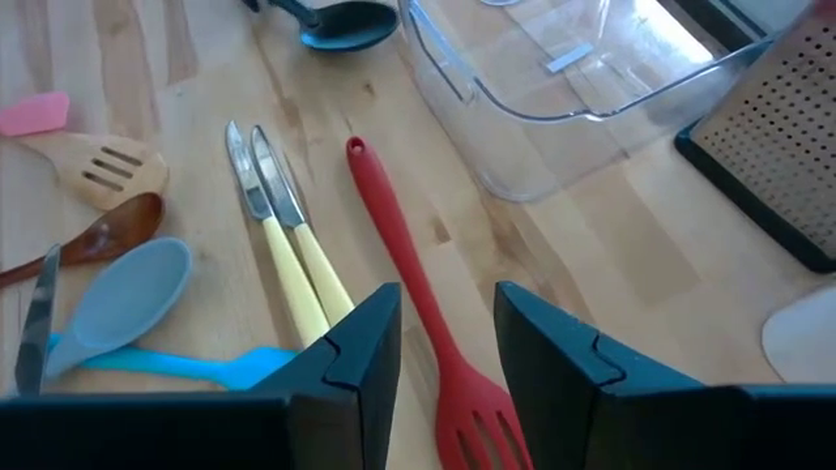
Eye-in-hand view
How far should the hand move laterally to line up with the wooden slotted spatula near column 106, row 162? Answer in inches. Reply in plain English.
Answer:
The TCP must translate sideways to align with the wooden slotted spatula near column 106, row 162, by 10.1 inches to the left.
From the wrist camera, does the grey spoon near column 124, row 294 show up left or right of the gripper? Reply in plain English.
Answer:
To bring the tool in line with the grey spoon near column 124, row 294, nudge it left.
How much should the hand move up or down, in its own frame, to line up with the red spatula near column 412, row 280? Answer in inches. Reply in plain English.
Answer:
The up/down offset of the red spatula near column 412, row 280 from the tool axis, in the end effector's frame, is 2.8 inches down.
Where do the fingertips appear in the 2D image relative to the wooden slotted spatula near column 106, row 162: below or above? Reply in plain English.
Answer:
The fingertips appear below the wooden slotted spatula near column 106, row 162 in the 2D image.
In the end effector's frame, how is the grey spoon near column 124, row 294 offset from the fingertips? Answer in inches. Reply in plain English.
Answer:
The TCP reaches the grey spoon near column 124, row 294 after a tool-frame translation of 7.9 inches to the left, 3.1 inches down and 5.7 inches forward.
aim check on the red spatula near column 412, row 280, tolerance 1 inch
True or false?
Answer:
False.
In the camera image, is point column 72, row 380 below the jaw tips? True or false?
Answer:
True.
